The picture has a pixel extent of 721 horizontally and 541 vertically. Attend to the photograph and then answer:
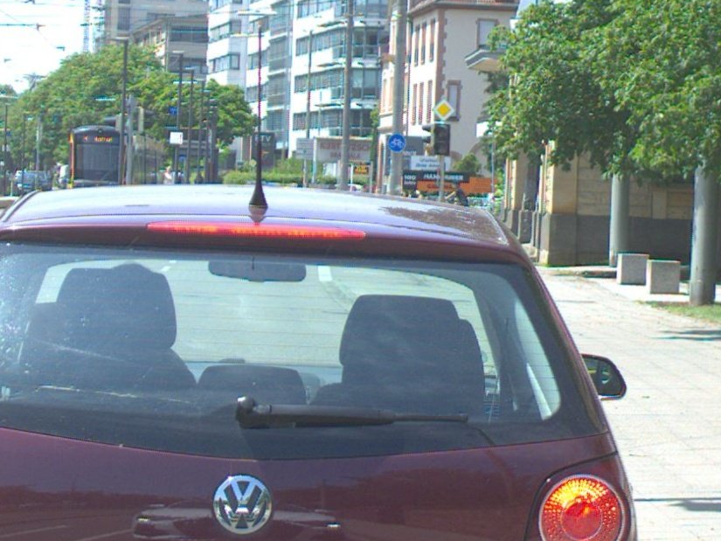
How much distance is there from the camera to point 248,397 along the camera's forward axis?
5.78 m

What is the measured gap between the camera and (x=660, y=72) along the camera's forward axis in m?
42.4

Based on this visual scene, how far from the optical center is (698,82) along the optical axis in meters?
40.4

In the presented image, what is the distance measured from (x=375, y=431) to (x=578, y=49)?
45.9 meters

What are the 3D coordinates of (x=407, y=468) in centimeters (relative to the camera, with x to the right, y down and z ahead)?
(8, 35, 537)

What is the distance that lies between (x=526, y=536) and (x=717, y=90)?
3410 cm

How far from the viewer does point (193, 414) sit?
6.77 meters

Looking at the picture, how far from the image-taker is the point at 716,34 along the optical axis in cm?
4105

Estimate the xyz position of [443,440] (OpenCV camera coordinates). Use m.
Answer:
(0.16, 0.33, 5.84)

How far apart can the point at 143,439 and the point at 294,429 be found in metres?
0.41

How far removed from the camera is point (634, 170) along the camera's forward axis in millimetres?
51275

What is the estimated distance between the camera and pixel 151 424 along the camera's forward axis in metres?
6.76

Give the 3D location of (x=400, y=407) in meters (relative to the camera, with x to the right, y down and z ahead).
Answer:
(0.08, 0.27, 5.85)

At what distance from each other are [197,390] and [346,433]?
1.11 meters

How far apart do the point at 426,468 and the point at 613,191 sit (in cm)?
5441

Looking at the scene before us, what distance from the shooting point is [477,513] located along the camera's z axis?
542 centimetres

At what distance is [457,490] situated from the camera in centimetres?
541
